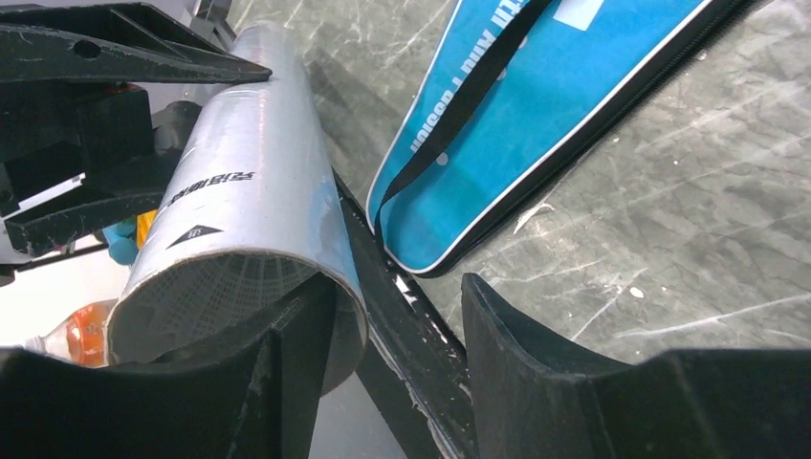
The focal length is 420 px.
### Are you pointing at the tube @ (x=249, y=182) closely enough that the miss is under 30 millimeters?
No.

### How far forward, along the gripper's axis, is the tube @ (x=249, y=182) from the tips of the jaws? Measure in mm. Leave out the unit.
17

